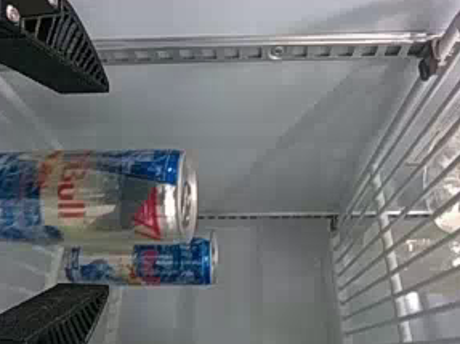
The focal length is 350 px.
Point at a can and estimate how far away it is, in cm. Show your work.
Position in the image: (79, 199)
Edge pixels: (71, 151), (71, 244)
Span in the image = 244 - 151 = 93 px
True span ~ 4.8 cm
Depth = focal length * true span / span in the image = 350 * 4.8 / 93 = 18.1 cm
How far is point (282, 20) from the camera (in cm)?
19.9
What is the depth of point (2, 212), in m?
0.170
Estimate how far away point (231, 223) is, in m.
0.481
